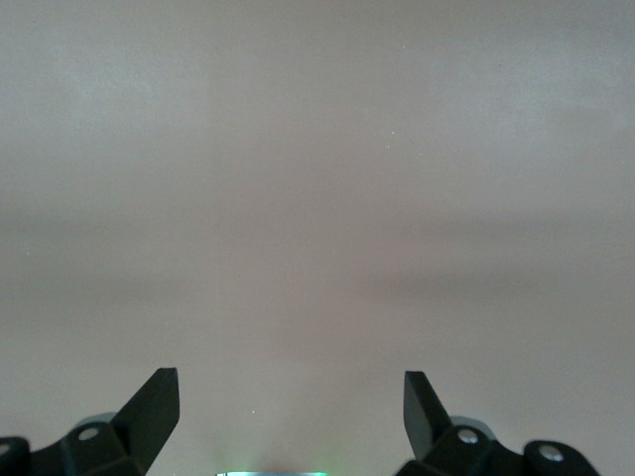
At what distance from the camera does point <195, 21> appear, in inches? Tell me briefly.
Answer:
Relative to the camera, point <195, 21> sits at a depth of 19.2 inches.
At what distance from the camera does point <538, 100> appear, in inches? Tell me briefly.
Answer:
Relative to the camera, point <538, 100> sits at a depth of 20.5 inches.
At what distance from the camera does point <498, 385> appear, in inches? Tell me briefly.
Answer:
Relative to the camera, point <498, 385> sits at a depth of 24.6 inches.
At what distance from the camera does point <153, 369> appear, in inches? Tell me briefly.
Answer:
Relative to the camera, point <153, 369> sits at a depth of 24.0 inches.
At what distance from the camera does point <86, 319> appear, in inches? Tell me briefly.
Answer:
Relative to the camera, point <86, 319> sits at a depth of 23.1 inches.
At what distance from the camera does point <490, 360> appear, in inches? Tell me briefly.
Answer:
Relative to the camera, point <490, 360> sits at a depth of 24.2 inches.
